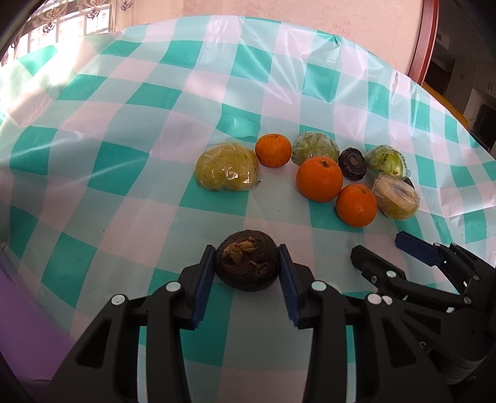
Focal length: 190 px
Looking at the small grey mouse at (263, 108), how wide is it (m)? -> Can't see any small grey mouse.
